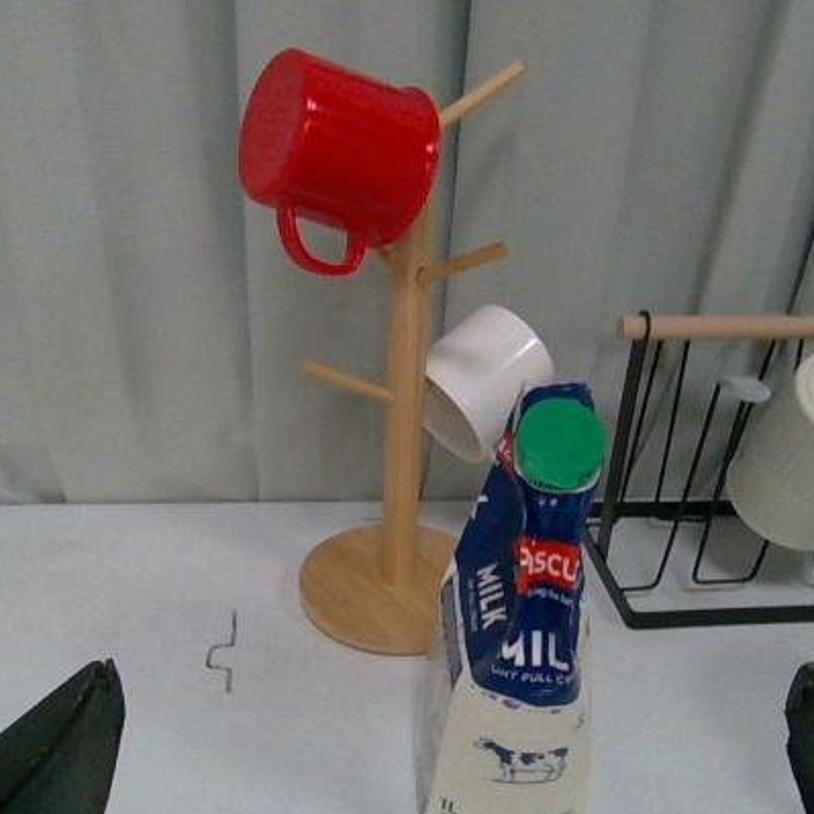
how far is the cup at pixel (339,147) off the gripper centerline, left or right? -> Just about 1.9 centimeters left.
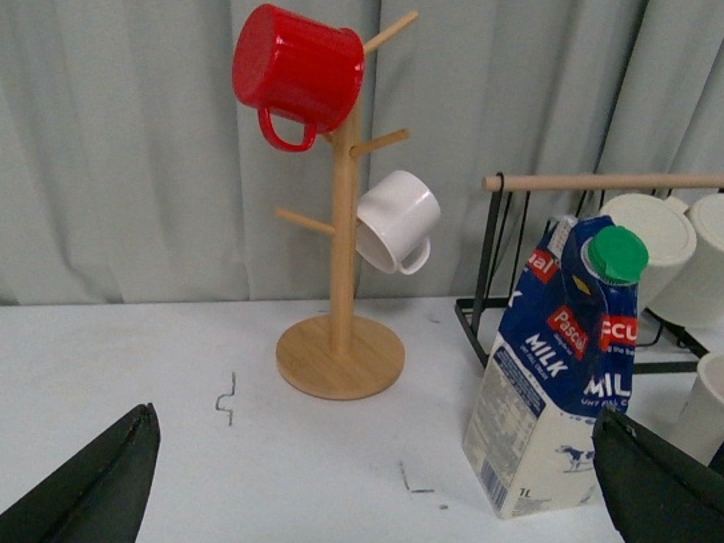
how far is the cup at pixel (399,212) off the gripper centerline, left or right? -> Just about 6.1 centimeters right.
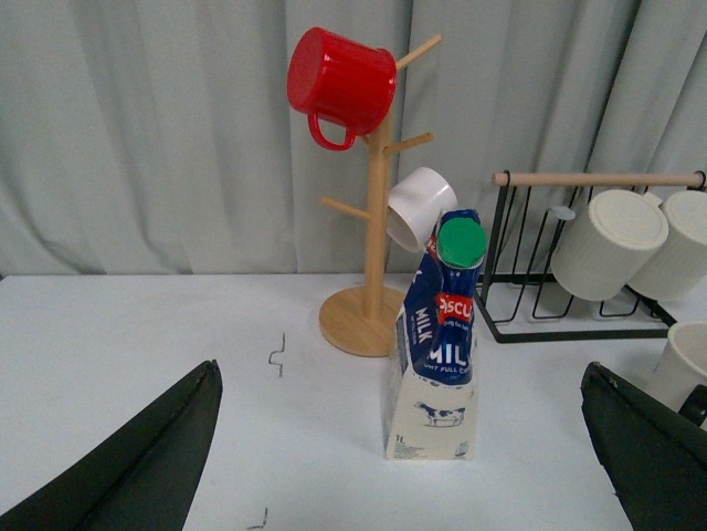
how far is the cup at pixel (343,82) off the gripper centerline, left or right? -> Just about 1.6 centimeters left.
